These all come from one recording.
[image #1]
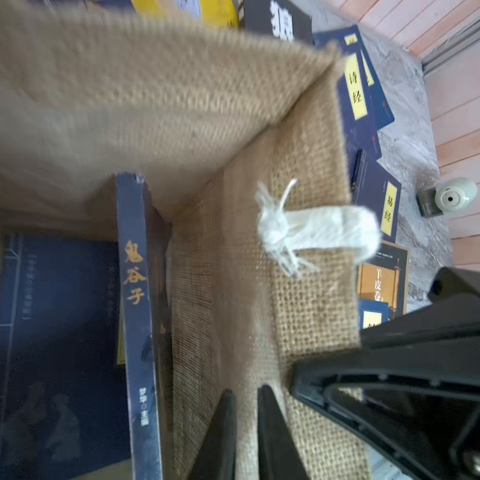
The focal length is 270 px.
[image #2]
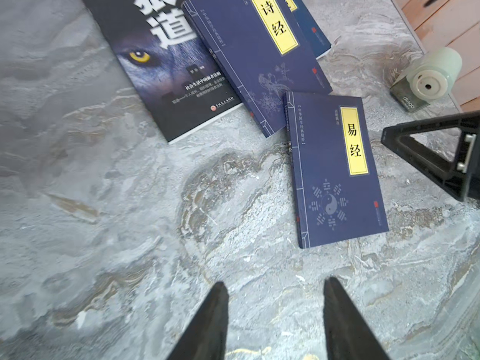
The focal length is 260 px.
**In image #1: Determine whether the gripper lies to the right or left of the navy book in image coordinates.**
right

